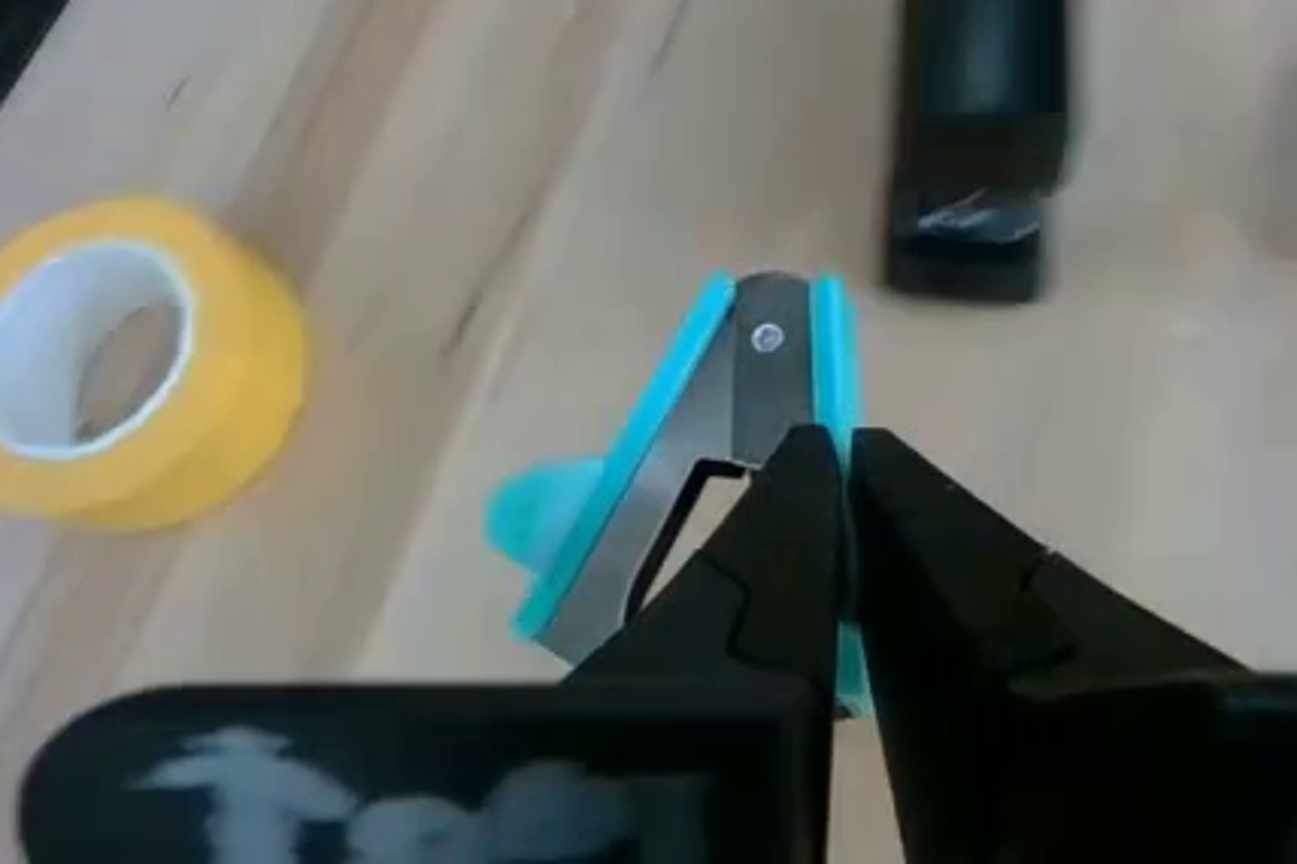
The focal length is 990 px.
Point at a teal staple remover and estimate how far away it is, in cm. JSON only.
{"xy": [756, 377], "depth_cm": 10.5}
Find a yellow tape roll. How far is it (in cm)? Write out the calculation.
Pixel: (116, 259)
Opposite edges: (91, 523), (144, 200)
Size in the image = sqrt((144 - 91)^2 + (523 - 200)^2) = 327 px
True size: about 6.2 cm
Depth = focal length * true size / size in the image = 990 * 6.2 / 327 = 18.8 cm
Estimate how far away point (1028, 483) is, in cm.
17.9
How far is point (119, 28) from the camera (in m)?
0.24
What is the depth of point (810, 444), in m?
0.10
